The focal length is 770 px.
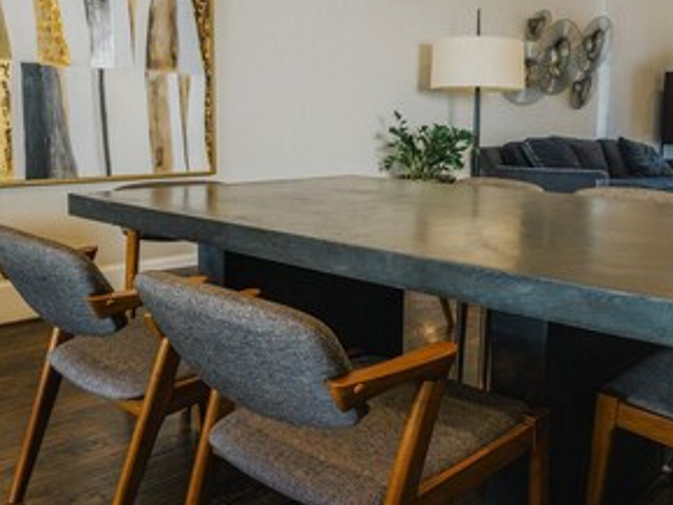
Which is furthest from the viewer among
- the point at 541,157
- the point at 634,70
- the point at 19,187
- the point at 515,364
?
the point at 634,70

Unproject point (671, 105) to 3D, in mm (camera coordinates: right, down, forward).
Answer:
(3559, -1572, 7735)

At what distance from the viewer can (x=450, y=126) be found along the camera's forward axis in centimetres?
544

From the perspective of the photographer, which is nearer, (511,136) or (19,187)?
(19,187)

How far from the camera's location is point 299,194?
2283 mm

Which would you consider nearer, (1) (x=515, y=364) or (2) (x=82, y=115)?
(1) (x=515, y=364)

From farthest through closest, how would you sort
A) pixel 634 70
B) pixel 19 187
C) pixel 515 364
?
pixel 634 70, pixel 19 187, pixel 515 364

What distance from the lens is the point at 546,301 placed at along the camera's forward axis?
1.05 meters

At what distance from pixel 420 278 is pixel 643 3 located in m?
7.32

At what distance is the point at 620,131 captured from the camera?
24.3 feet

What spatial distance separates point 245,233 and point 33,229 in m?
2.32

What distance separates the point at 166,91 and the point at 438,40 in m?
1.91

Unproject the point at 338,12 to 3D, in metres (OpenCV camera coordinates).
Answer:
(0.04, -1.40, 4.61)

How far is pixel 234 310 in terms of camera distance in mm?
1026

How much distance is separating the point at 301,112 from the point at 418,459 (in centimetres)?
359

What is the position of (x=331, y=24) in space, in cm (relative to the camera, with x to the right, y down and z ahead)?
(0, -132, 459)

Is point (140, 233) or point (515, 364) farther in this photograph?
point (140, 233)

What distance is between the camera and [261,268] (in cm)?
222

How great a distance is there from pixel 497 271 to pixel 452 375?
5.20ft

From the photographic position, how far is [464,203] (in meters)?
2.05

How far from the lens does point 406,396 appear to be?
56.3 inches

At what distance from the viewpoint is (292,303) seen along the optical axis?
7.38 ft

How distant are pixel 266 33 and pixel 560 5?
3143 millimetres
